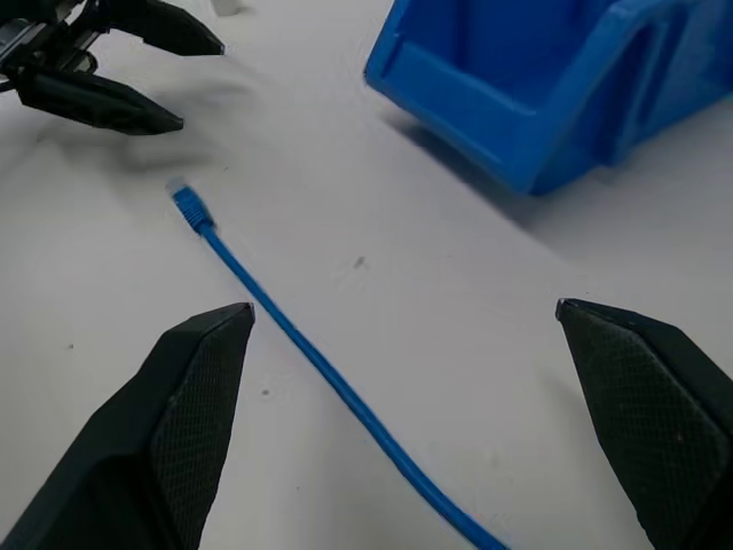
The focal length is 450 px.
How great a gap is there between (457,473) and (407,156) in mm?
161

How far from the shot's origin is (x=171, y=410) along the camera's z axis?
0.062 m

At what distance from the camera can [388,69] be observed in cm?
22.3

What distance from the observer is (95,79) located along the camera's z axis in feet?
0.745

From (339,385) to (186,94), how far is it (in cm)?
25.0

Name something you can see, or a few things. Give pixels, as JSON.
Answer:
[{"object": "blue cable", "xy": [309, 355]}]

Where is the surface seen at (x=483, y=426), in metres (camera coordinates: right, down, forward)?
(0.038, 0.047, 0.145)

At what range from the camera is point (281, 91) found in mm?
298

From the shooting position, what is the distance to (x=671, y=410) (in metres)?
0.065

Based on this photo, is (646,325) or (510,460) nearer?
(646,325)

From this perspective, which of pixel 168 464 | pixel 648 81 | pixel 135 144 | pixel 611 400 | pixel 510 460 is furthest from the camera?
pixel 135 144

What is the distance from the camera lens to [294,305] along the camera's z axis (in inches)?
7.32

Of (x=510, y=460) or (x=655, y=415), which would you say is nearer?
(x=655, y=415)

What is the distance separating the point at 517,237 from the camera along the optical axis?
0.636 feet

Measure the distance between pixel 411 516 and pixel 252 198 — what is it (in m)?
0.165

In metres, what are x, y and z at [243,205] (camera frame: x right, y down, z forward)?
(-0.061, -0.037, 0.230)

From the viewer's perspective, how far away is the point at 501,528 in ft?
0.414

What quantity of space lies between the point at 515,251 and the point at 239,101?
20.8 centimetres
